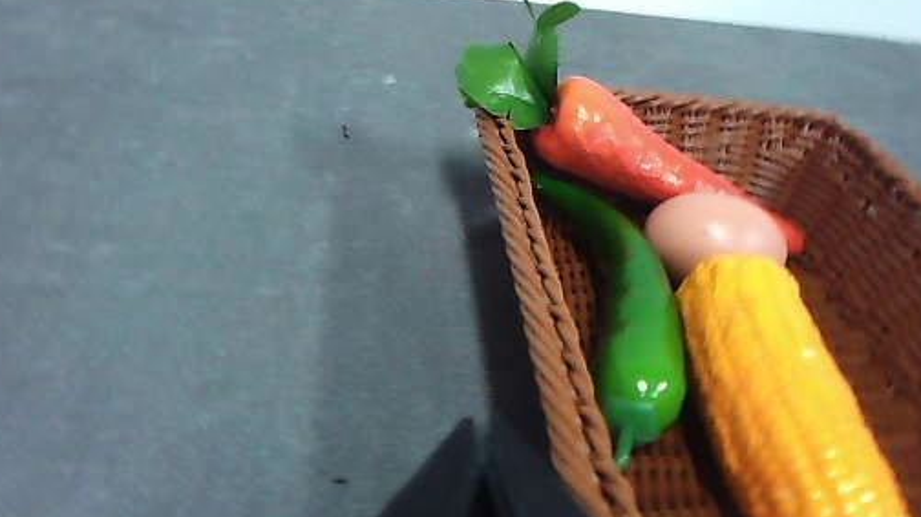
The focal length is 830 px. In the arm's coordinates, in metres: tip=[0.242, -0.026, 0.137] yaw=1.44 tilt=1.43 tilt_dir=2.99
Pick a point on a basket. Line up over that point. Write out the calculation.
Basket: pixel (909, 276)
Where the gripper would land: below the picture
Offset right in the picture ≈ 0.188 m
Offset up in the picture ≈ 0.204 m
Picture right, in the arm's axes = (cos(yaw), sin(yaw)) = (cos(1.44), sin(1.44)) = (0.130, 0.991)
Picture up, in the arm's axes = (-sin(yaw), cos(yaw)) = (-0.991, 0.130)
Move = offset right × picture right + offset up × picture up = 0.188 × (0.130, 0.991) + 0.204 × (-0.991, 0.130) = (-0.178, 0.213) m
Target = tip + move = (0.242, -0.026) + (-0.178, 0.213) = (0.064, 0.187) m
Length of the move = √((-0.178)² + 0.213²) = 0.278 m
Lined up before the move (within 0.02 m)? 0.278 ≥ 0.02, so no
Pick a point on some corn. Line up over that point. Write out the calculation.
Corn: pixel (793, 432)
Where the gripper would land: below the picture
Offset right in the picture ≈ 0.099 m
Offset up in the picture ≈ 0.090 m
Picture right, in the arm's axes = (cos(yaw), sin(yaw)) = (cos(1.44), sin(1.44)) = (0.130, 0.991)
Picture up, in the arm's axes = (-sin(yaw), cos(yaw)) = (-0.991, 0.130)
Move = offset right × picture right + offset up × picture up = 0.099 × (0.130, 0.991) + 0.090 × (-0.991, 0.130) = (-0.076, 0.110) m
Target = tip + move = (0.242, -0.026) + (-0.076, 0.110) = (0.166, 0.084) m
Length of the move = √((-0.076)² + 0.110²) = 0.134 m
Lined up before the move (within 0.02 m)? 0.134 ≥ 0.02, so no
